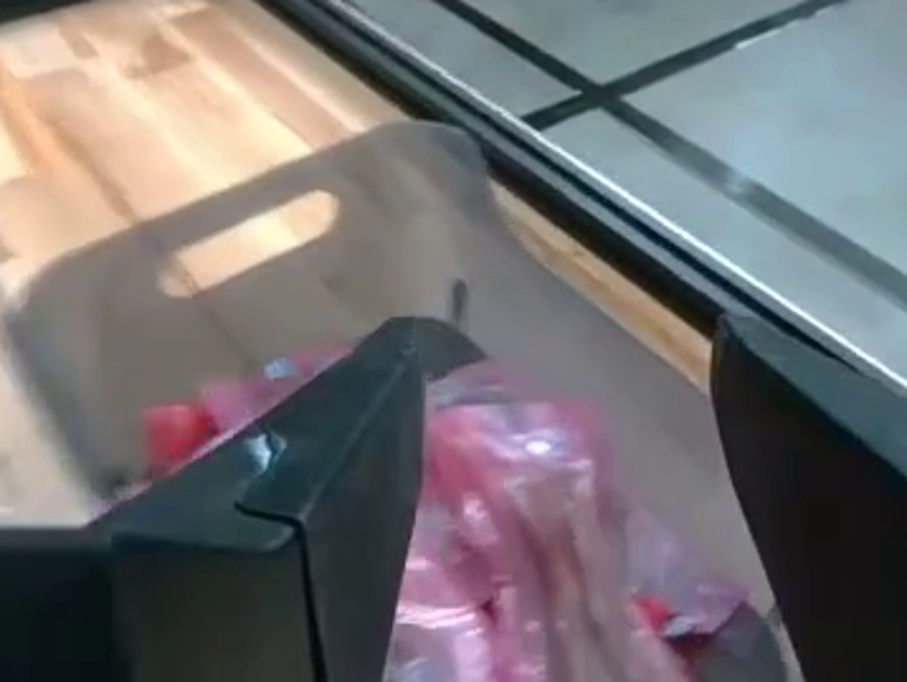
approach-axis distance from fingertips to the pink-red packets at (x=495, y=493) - 9 centimeters
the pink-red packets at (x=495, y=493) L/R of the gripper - left
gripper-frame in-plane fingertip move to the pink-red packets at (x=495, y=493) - left 2 centimeters, then down 9 centimeters
